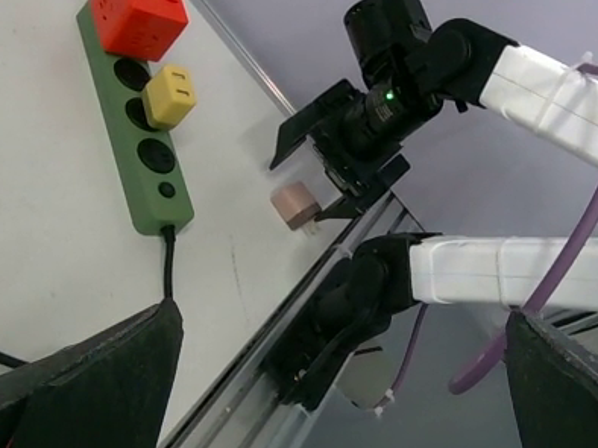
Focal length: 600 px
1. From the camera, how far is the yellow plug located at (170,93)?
51.1 cm
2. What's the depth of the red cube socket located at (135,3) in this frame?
50.8 cm
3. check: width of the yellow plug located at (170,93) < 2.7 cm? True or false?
False
